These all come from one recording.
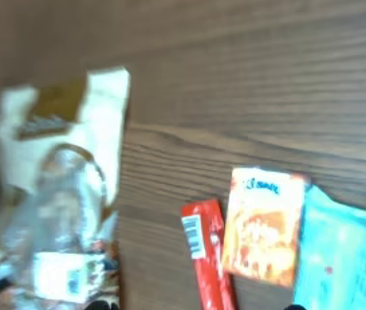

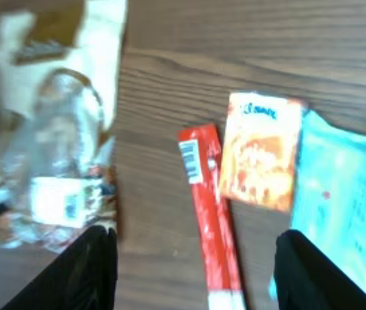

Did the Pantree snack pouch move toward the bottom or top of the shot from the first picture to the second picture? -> top
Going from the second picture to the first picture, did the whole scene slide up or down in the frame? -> down
